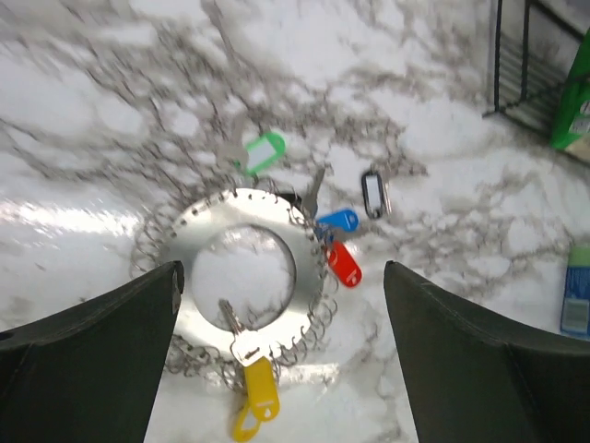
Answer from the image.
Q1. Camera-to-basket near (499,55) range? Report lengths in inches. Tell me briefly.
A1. I'd say 17.8 inches.

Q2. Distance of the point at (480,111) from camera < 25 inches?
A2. yes

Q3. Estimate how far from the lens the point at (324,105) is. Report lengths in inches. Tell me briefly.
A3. The camera is 13.3 inches from the point at (324,105).

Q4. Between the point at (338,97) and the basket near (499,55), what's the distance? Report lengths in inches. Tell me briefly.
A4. Straight line: 10.2 inches.

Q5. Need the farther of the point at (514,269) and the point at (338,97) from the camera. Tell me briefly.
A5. The point at (514,269) is farther.

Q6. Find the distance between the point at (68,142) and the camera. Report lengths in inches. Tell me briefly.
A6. The point at (68,142) sits about 9.6 inches away.

